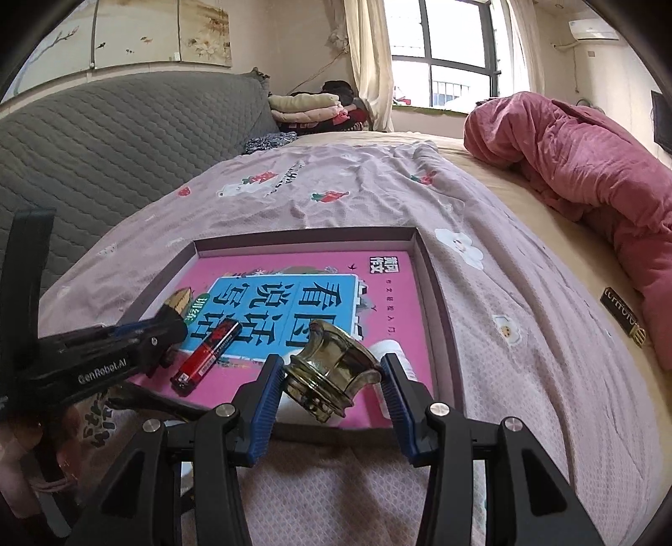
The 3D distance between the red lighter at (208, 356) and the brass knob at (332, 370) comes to 13.1 centimetres.
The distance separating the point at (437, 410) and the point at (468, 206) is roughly 40.5 centimetres.
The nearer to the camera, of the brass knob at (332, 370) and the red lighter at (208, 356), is the brass knob.
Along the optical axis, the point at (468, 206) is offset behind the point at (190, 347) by 16.8 centimetres.
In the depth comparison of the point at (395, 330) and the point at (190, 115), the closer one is the point at (395, 330).
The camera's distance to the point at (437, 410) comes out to 7.2 centimetres.
